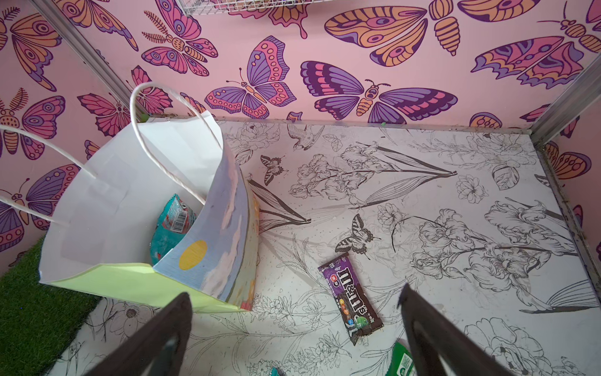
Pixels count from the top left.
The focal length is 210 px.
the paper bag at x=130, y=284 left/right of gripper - left
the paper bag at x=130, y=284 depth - 21.2 centimetres
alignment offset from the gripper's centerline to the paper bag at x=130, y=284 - 16.6 centimetres left; 9.0 centimetres down
